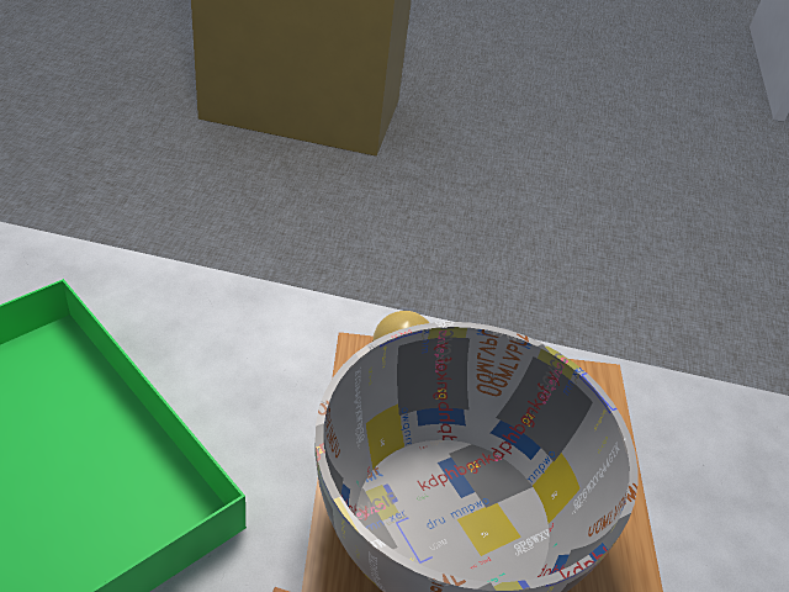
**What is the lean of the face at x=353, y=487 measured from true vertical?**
28 deg.

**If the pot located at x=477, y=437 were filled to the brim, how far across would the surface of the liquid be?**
17 centimetres.

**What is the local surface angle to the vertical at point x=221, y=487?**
0 deg.

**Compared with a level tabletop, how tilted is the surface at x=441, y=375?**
74 deg.

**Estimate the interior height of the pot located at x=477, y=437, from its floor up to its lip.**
9 centimetres.

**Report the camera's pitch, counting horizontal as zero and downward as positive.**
43 deg.

